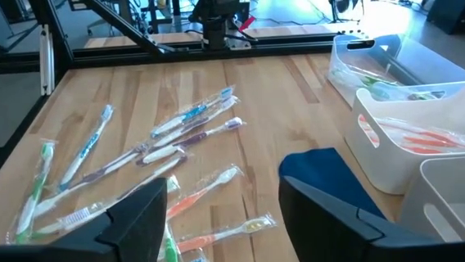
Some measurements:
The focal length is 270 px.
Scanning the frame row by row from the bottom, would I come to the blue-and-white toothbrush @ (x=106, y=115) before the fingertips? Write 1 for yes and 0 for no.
0
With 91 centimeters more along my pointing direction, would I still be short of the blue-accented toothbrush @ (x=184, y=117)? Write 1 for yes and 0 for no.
0
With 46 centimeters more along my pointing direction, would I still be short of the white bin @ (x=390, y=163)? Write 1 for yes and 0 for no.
0
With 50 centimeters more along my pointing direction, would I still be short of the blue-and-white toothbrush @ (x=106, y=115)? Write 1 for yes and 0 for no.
0
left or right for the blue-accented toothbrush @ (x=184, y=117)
left
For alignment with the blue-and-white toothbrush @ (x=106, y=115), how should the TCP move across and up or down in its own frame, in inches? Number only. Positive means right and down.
-7.4, 2.5
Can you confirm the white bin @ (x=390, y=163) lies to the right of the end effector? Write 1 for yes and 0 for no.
1
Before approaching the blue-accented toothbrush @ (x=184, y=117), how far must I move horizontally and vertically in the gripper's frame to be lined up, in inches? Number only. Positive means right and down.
-1.8, 2.6
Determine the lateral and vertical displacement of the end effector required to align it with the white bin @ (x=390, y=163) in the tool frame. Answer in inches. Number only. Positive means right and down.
8.2, 2.9
